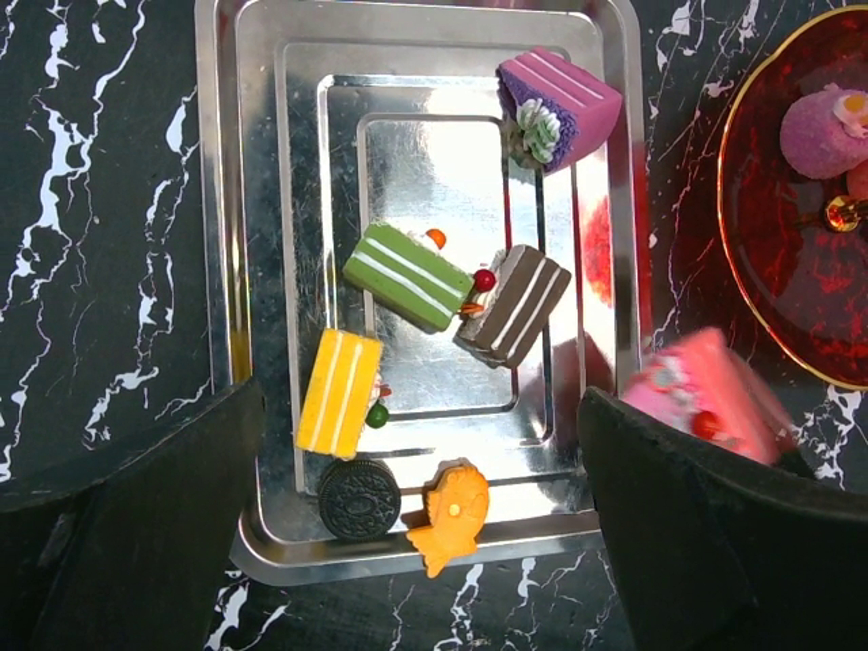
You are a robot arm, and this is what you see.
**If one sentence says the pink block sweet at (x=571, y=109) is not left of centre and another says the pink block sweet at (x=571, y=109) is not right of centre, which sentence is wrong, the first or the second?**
the second

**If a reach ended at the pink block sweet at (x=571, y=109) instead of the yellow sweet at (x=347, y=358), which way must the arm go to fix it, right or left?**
left

